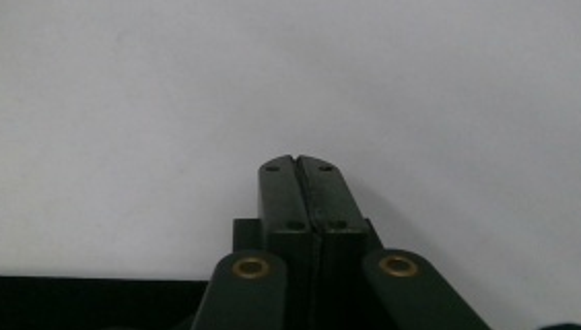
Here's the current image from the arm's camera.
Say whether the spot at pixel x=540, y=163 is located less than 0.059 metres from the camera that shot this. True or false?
false
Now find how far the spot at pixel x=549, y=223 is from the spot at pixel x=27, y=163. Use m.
0.137
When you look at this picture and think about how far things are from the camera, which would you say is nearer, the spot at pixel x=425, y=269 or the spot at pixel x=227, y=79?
spot at pixel x=425, y=269
